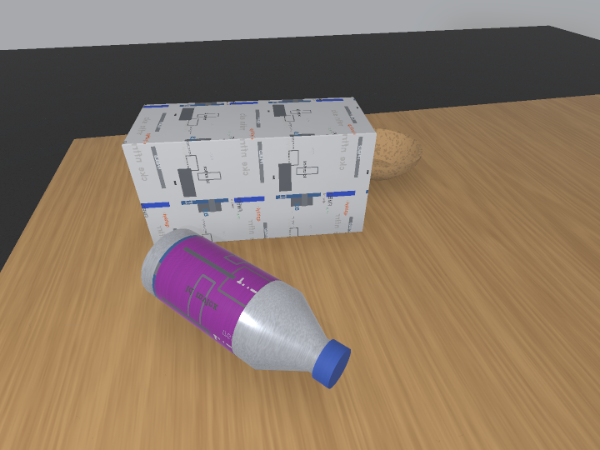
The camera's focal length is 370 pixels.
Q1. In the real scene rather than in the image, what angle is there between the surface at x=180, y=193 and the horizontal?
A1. 90°

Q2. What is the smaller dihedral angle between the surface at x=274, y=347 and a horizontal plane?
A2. 60°

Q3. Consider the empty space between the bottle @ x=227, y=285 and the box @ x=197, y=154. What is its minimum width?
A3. 3.6 cm

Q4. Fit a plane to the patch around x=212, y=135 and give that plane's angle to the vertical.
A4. 90°

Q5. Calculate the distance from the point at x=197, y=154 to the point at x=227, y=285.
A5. 13.2 cm

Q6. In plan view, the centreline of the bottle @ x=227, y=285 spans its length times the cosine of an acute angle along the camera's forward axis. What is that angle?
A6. 54°

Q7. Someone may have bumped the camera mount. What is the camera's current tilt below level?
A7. 39°

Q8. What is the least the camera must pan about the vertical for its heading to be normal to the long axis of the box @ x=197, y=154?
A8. 7°

